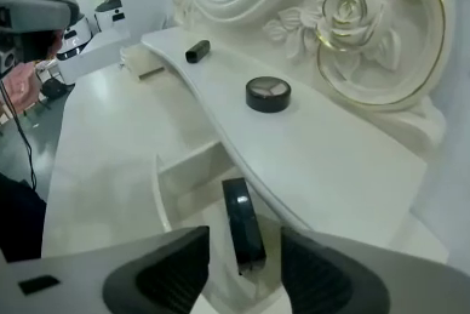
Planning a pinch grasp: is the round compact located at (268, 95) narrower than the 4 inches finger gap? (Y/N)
Y
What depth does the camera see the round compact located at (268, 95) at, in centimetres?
approx. 18.2 centimetres
